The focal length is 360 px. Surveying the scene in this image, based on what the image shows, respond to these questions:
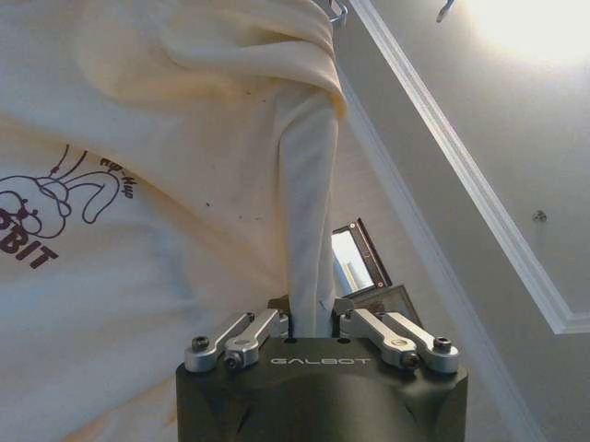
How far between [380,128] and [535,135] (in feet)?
6.253

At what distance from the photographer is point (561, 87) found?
1.910 meters

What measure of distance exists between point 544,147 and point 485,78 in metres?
0.615

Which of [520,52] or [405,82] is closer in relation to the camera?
[520,52]

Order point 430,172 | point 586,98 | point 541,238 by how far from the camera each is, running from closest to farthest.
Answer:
point 586,98 → point 541,238 → point 430,172

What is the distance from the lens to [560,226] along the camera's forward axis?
7.336 ft

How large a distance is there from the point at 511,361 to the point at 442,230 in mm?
1261

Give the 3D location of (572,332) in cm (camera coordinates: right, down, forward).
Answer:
(180.2, 70.1, 227.8)

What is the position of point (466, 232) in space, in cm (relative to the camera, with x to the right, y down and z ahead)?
(148.9, 7.7, 303.3)

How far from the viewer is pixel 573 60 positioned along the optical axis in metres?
1.810

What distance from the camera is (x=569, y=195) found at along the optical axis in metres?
2.092

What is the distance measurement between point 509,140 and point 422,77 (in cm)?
102.0

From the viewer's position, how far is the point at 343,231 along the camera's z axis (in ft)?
12.212

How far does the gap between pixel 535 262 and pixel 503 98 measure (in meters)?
1.171

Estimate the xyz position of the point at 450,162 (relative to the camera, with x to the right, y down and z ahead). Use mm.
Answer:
(1292, -494, 2909)

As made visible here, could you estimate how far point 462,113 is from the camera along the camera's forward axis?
2744 millimetres

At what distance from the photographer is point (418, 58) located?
3.025m

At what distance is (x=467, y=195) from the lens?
283.6cm

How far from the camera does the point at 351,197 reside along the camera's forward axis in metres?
3.917

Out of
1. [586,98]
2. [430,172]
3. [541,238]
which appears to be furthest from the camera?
[430,172]

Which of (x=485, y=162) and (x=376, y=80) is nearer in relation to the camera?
(x=485, y=162)

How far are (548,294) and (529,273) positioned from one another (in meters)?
0.177
